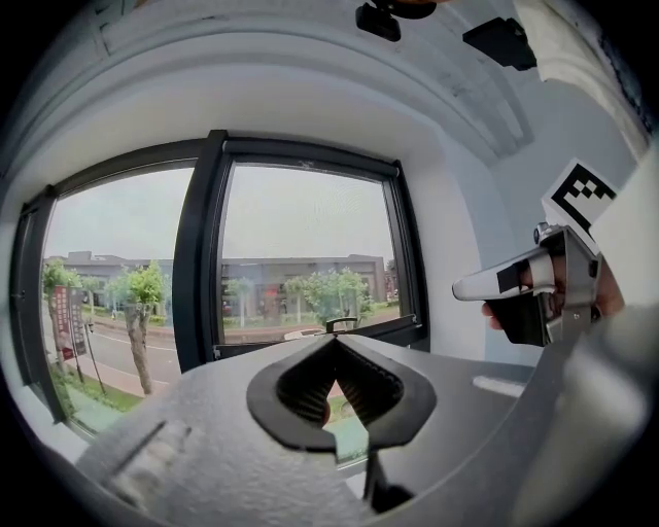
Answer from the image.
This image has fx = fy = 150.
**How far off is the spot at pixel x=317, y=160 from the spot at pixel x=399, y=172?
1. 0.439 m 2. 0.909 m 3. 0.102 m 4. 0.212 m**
1. 0.439 m

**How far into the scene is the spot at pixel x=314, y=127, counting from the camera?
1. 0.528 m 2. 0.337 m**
1. 0.528 m

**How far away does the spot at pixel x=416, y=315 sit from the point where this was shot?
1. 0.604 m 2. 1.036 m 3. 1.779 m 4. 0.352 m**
1. 0.604 m

